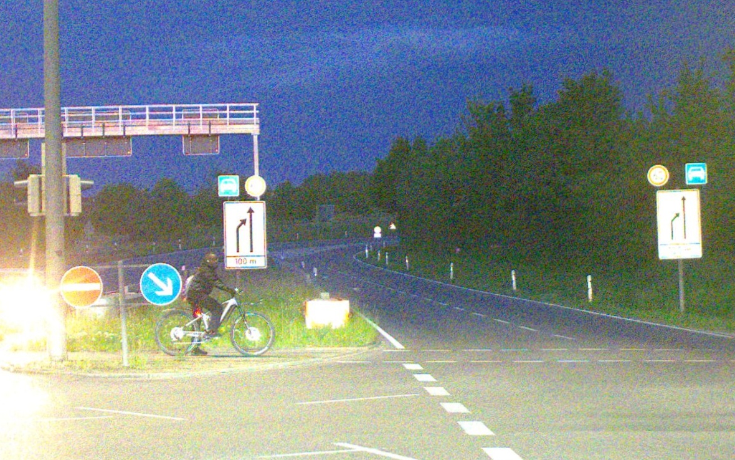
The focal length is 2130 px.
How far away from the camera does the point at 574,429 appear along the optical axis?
66.3ft

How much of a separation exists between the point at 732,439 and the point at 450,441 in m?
2.58

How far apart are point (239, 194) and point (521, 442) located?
45084 mm

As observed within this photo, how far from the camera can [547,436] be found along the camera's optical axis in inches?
761

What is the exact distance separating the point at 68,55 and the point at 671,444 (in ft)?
54.1

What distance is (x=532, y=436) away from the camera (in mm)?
19349

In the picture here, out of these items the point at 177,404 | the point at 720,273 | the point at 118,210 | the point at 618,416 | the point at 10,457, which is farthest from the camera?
the point at 720,273

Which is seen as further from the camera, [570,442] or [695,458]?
[570,442]

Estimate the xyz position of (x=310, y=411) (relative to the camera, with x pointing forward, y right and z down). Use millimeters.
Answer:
(22325, -598, 1890)

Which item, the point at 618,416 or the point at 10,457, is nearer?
the point at 10,457

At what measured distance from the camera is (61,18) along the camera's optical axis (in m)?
32.7

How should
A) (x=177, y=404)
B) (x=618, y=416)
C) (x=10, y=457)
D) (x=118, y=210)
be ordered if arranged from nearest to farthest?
(x=10, y=457), (x=618, y=416), (x=177, y=404), (x=118, y=210)

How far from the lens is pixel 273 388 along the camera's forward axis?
2613cm

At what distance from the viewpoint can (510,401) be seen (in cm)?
2399

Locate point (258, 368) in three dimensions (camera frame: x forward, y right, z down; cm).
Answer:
(3039, -156, 196)

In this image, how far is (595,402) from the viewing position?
23.9 m

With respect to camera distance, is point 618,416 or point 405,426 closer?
point 405,426

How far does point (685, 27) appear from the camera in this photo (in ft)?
206

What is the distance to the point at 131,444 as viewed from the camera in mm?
18366

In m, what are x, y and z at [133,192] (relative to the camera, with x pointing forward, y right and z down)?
(30.58, -3.36, -0.53)

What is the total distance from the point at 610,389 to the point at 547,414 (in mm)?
4483

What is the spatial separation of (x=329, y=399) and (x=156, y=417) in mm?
2933

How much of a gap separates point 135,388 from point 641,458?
397 inches
